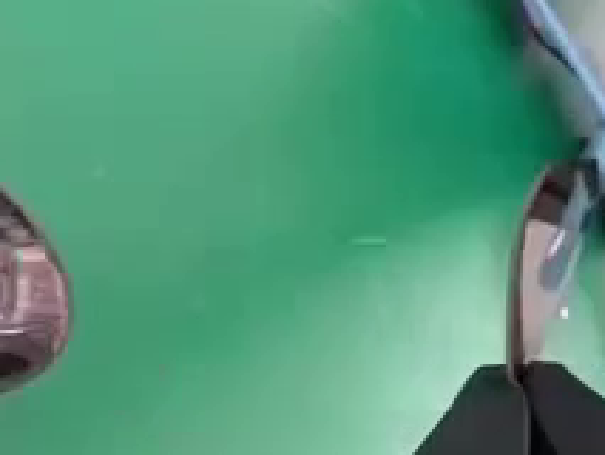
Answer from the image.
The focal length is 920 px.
Q: How far does the spot at <222, 1> lie from the point of view of this shot in inches? Roughly is fine.
A: 8 inches
Q: Depth difference? the spot at <586, 265> vs. the spot at <151, 106>. In inches, please. Roughly is fine.
A: 4 inches
Q: depth from camera for the spot at <333, 112>
In inches, please. Roughly is fine.
A: 9 inches
Q: Measure the straight-line distance from the spot at <333, 112> to the spot at <151, 106>. In inches, please. Roughly is fine.
A: 2 inches
